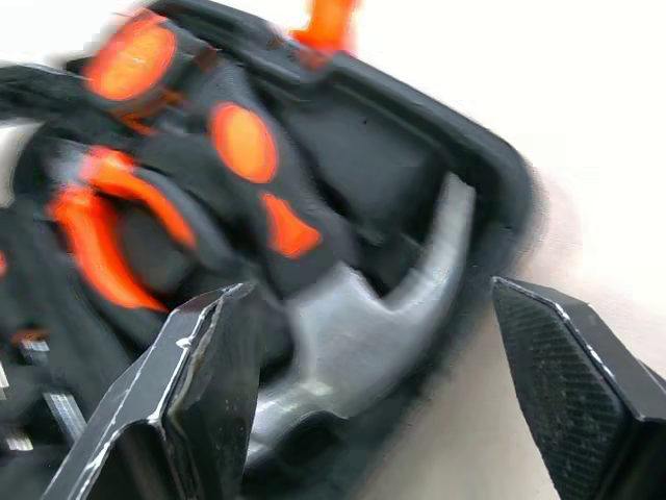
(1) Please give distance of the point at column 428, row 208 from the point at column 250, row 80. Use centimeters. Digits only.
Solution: 8.6
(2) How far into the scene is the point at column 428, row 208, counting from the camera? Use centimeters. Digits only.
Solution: 12.8
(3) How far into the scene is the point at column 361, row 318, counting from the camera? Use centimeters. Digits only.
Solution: 11.7
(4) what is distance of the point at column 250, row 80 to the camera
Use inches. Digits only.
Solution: 6.2
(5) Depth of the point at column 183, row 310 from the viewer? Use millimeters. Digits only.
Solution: 73
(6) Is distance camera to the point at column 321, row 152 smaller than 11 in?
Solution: Yes
